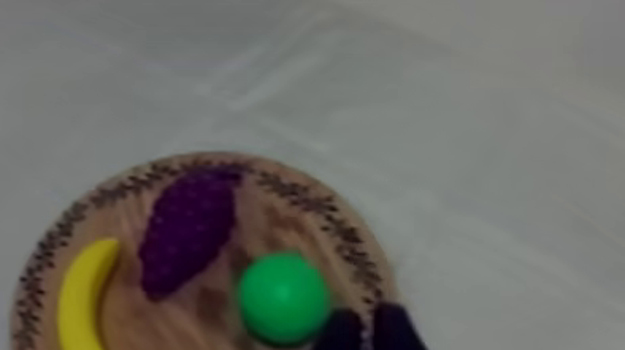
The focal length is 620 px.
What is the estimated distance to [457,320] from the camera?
47.1cm

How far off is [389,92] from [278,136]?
0.424 feet

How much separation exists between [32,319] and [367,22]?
0.49 metres

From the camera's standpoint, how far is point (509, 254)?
51.1 centimetres

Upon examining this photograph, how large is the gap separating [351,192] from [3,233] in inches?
13.03

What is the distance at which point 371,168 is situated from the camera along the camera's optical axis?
573mm

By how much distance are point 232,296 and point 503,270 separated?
22.7 cm

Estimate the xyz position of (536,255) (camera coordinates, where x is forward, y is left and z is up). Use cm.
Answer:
(50.9, -19.5, -7.1)

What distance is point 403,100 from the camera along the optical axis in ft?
2.07

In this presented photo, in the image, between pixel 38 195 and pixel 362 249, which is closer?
pixel 362 249

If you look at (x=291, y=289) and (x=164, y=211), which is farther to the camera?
(x=164, y=211)

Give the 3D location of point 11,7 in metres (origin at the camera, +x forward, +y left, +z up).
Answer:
(0.766, 0.425, 0.232)

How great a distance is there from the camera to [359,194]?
1.822 feet

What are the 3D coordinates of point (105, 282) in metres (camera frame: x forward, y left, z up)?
(0.492, 0.175, -0.089)

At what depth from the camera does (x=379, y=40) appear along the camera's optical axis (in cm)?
69.7

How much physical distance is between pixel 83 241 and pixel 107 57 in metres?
0.26

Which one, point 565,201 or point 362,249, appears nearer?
point 362,249

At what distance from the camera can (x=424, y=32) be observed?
0.70m

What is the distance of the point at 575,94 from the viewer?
62.5cm

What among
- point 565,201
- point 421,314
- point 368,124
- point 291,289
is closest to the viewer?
point 291,289

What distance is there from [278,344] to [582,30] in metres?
0.43

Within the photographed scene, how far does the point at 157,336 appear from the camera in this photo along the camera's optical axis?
463 mm

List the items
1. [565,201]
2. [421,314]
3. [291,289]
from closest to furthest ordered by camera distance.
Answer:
[291,289] < [421,314] < [565,201]
